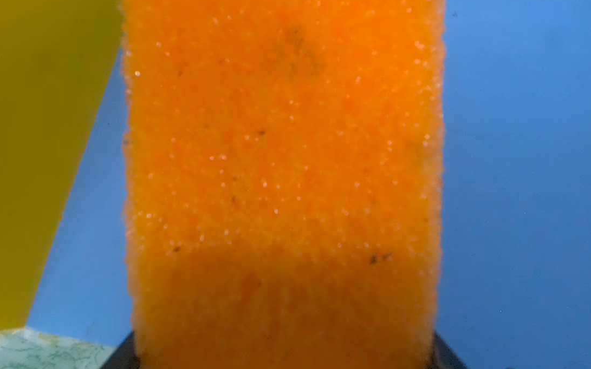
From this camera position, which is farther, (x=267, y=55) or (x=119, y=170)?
(x=119, y=170)

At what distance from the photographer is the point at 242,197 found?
2.90 inches

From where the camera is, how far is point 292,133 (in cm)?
7.1

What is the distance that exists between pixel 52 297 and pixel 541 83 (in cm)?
18.6

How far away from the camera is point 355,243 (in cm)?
7.7

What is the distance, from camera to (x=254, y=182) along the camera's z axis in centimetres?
7.3

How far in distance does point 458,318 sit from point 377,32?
0.086m

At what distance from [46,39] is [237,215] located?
9.5cm

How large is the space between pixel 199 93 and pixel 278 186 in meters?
0.023

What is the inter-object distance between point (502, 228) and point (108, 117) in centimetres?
14.8

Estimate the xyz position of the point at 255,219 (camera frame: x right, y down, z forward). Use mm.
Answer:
(-8, 6, 75)

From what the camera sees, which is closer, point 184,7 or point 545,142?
point 184,7

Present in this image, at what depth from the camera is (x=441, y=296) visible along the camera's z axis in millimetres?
119

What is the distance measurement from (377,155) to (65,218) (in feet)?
0.391

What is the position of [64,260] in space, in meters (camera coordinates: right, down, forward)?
(-0.082, 0.025, 0.128)

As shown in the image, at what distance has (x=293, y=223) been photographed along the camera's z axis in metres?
0.075

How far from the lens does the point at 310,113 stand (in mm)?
71

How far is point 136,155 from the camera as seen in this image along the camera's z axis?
0.071 m

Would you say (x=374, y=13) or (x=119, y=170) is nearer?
(x=374, y=13)

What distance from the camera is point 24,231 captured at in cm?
11.7

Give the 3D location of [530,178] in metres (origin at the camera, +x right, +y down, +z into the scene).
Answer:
(0.076, -0.003, 0.127)
